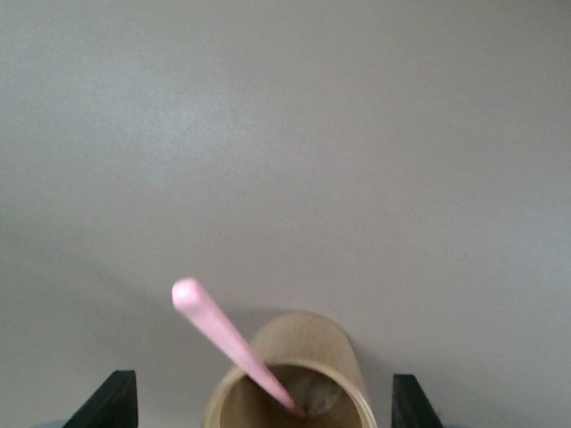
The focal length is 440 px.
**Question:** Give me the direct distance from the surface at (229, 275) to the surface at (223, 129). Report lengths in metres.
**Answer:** about 0.109 m

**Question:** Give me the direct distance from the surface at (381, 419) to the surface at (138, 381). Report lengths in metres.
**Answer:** about 0.182 m

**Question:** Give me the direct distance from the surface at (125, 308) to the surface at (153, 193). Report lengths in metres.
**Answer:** about 0.089 m

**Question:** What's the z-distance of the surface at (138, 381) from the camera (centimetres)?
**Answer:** about 32.5 cm

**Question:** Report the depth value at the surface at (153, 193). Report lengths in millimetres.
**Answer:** about 331 mm

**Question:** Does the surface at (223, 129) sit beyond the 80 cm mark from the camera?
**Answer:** nope

